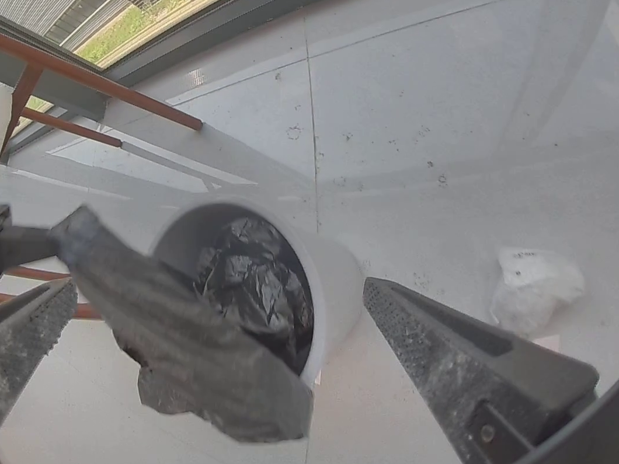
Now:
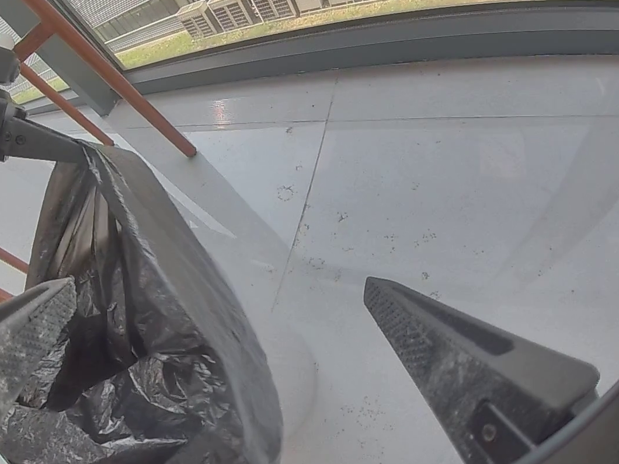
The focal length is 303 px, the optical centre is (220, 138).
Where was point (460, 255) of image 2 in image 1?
[454, 140]
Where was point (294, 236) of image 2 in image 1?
[313, 165]
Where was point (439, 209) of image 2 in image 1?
[426, 106]
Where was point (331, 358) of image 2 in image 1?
[377, 252]
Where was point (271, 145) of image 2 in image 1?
[267, 95]
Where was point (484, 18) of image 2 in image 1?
out of view
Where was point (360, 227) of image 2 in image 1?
[366, 141]
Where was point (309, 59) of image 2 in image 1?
[273, 7]
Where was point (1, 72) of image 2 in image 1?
moved
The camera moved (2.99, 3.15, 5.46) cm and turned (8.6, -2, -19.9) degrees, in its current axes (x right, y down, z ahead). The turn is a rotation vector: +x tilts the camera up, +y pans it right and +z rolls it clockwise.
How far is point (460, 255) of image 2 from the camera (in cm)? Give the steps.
In image 1: (454, 140)
Lens distortion: too large to triangulate
Estimated depth ≈ 29.2 cm
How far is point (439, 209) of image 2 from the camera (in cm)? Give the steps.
In image 1: (426, 106)
Lens distortion: too large to triangulate
Estimated depth ≈ 34.0 cm
